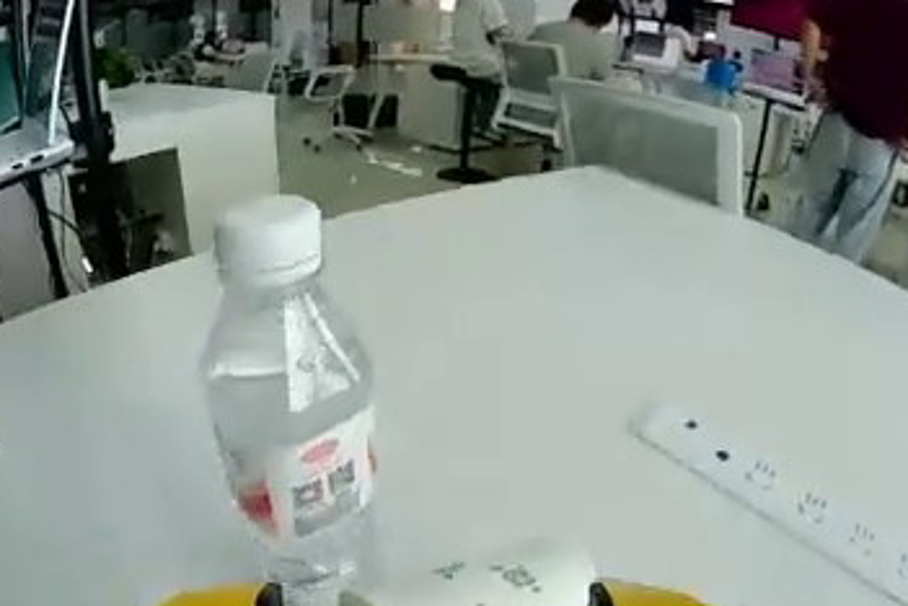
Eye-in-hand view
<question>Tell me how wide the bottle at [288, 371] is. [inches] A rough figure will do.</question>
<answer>2 inches</answer>
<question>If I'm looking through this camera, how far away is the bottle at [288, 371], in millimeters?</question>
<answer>168 millimeters</answer>
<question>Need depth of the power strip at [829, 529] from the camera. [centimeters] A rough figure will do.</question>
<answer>26 centimeters</answer>
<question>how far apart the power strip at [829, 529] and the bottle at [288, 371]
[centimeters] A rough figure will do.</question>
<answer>33 centimeters</answer>
